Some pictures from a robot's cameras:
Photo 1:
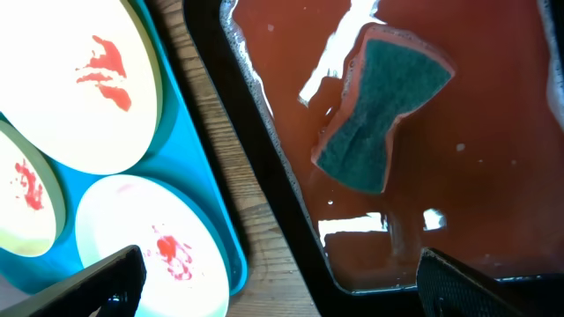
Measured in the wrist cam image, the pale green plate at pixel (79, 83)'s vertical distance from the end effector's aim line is 2.6 cm up.
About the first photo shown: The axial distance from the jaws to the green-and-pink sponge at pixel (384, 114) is 8.9 cm.
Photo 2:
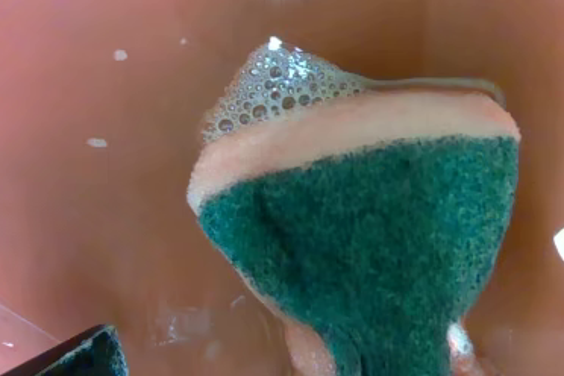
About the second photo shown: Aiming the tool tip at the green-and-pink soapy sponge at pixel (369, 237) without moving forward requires 0.2 cm to the right and 3.1 cm up.
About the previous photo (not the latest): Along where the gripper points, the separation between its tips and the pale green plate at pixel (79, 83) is 18.2 cm.
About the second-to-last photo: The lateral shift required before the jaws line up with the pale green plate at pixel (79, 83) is 17.8 cm to the left.
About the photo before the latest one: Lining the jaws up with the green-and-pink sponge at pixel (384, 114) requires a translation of 6.0 cm to the right and 2.5 cm up.
